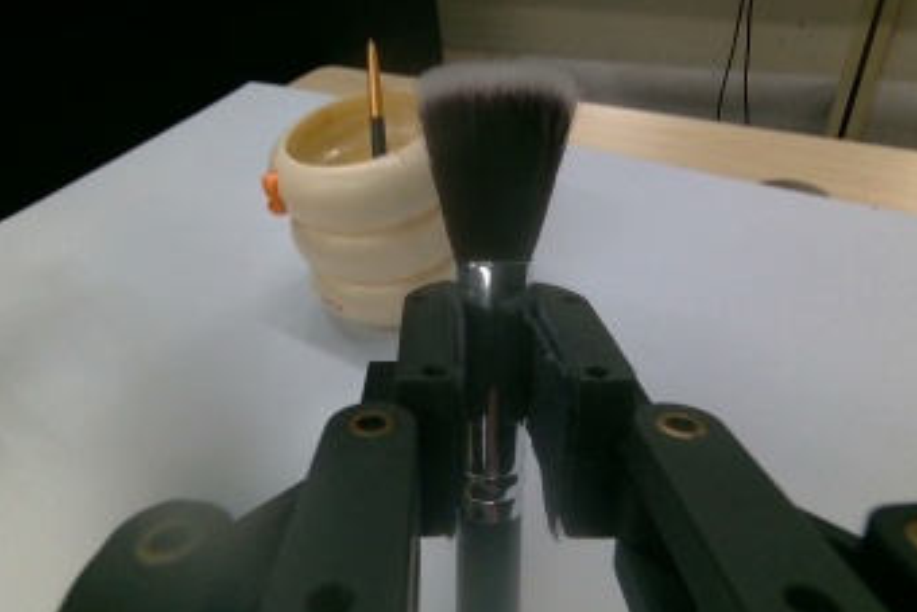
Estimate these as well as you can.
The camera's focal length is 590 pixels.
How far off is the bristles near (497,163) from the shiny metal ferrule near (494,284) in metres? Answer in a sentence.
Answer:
The straight-line distance between the shiny metal ferrule and the bristles is 0.018 m.
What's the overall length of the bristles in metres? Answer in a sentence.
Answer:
The longest side of the bristles is approximately 0.028 m.
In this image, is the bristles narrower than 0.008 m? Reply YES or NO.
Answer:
NO.
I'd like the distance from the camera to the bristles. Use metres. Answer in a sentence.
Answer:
The distance between the lens and the bristles is 0.082 m.
